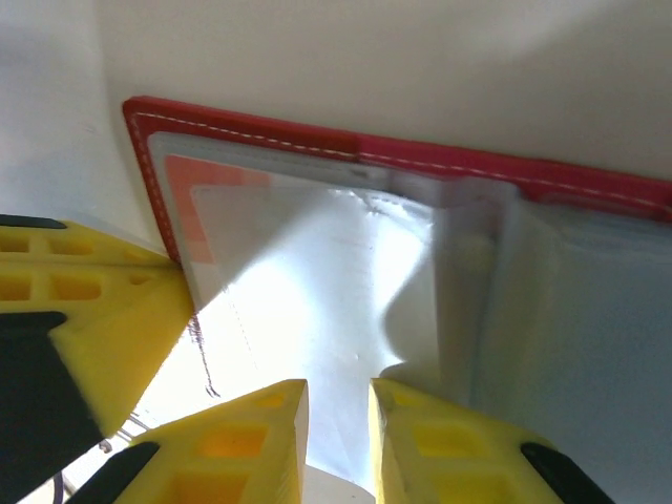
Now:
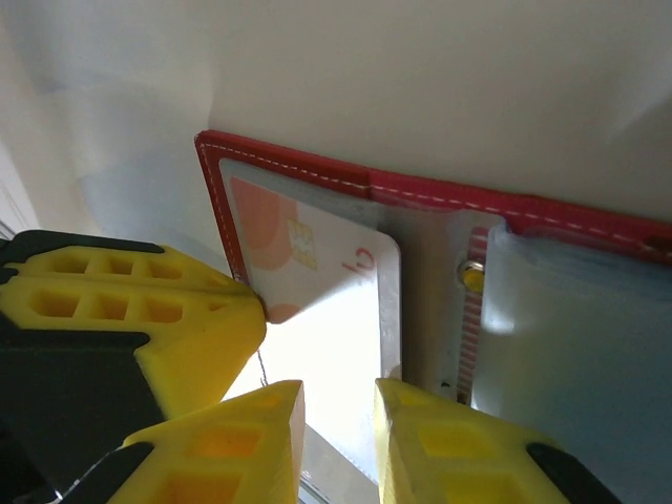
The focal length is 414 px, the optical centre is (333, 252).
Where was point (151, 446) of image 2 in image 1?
on the gripper
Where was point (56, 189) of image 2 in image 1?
out of view
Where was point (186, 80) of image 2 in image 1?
[102, 30]
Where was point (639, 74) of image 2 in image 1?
out of view
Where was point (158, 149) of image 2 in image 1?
[66, 124]
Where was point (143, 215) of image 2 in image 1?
[50, 210]
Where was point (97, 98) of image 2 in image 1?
out of view
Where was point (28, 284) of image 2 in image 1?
out of view
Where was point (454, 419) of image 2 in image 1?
on the gripper
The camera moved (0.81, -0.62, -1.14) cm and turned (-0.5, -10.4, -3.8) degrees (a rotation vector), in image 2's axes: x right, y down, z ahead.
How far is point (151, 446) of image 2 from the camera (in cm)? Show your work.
Same point in image 1: it moves with the camera, so can't triangulate
Estimated depth ≈ 6.2 cm
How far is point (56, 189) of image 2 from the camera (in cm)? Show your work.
Same point in image 1: out of view, so can't triangulate
Estimated depth ≈ 23.6 cm
